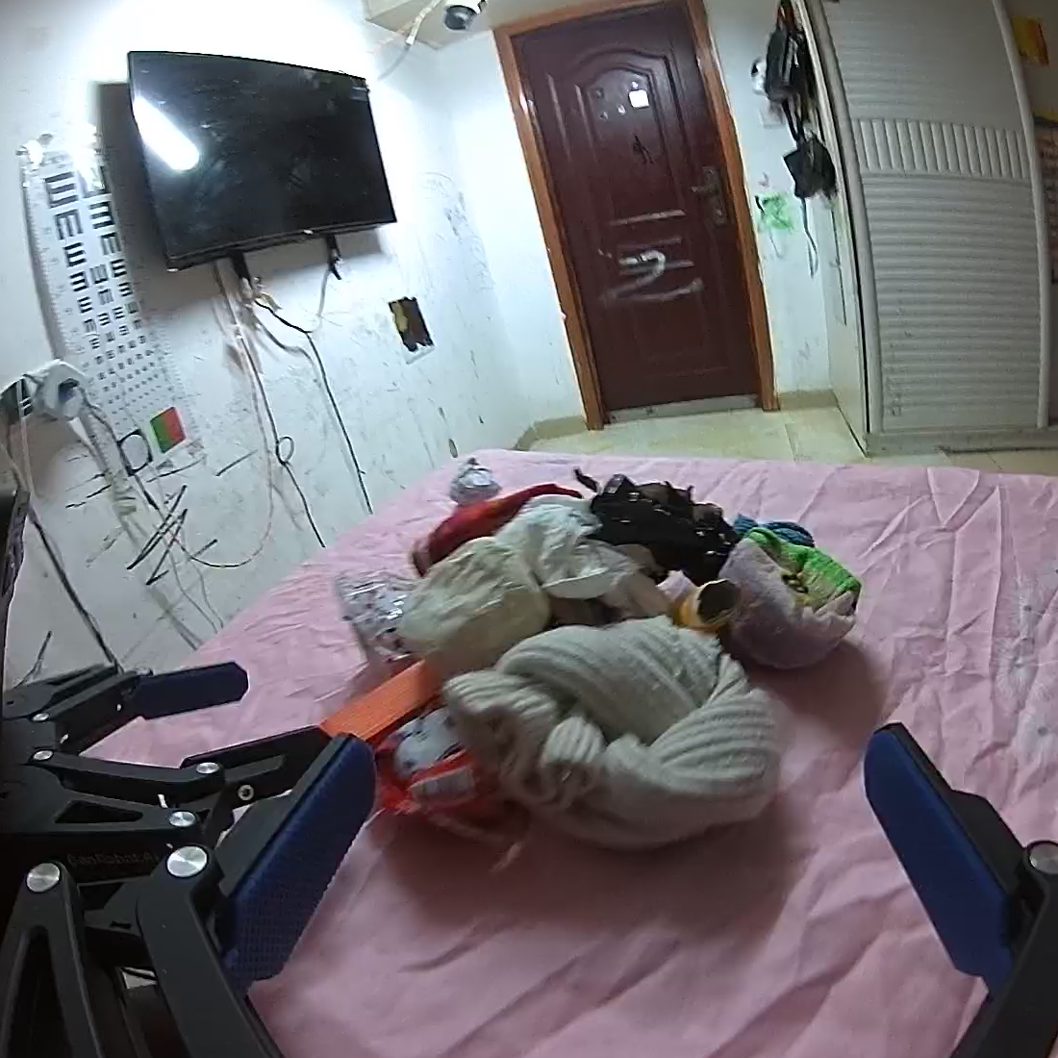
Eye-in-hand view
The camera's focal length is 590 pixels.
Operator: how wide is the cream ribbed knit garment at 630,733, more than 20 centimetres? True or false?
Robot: False
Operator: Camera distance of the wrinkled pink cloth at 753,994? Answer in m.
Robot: ~0.12 metres
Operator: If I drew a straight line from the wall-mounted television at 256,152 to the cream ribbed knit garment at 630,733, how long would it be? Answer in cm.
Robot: ~154 centimetres
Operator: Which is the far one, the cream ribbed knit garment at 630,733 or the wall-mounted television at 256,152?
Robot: The wall-mounted television
